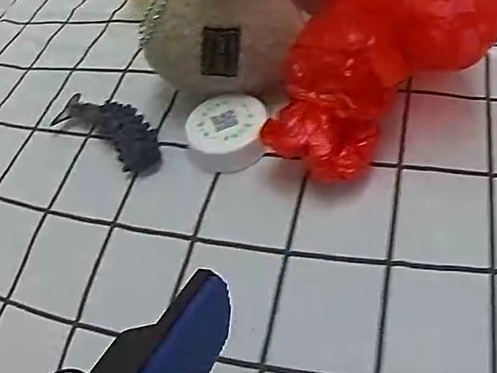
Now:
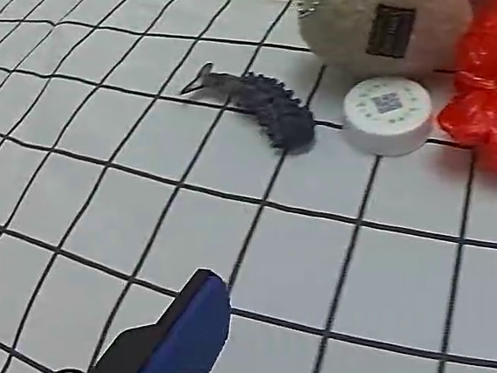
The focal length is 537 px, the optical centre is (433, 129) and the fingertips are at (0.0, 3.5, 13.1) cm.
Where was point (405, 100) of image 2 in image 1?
[241, 117]
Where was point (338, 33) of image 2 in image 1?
[172, 58]
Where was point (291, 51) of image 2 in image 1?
[151, 76]
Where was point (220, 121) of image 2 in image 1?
[84, 149]
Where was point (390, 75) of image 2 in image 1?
[229, 93]
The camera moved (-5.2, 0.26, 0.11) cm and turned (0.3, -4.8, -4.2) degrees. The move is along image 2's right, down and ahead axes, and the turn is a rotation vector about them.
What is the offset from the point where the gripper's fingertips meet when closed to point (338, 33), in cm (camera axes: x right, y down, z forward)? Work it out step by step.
Same point in image 1: (172, 58)
Lens distortion: too large to triangulate
Depth by eye ≈ 21.8 cm
Right of the camera ≈ -4.0 cm
Down from the camera ≈ -4.0 cm
Offset = (right, down, depth) - fingertips = (-4.0, -4.0, 21.8) - (0.0, 3.5, 13.1) = (-4.0, -7.5, 8.7) cm
Would the fingertips close on that exact spot? no
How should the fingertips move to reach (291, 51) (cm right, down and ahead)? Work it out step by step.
Same point in image 1: (151, 76)
Lens distortion: too large to triangulate
Depth by eye ≈ 26.6 cm
Right of the camera ≈ -7.3 cm
Down from the camera ≈ -4.0 cm
Offset = (right, down, depth) - fingertips = (-7.3, -4.0, 26.6) - (0.0, 3.5, 13.1) = (-7.3, -7.5, 13.5) cm
Would the fingertips close on that exact spot? no
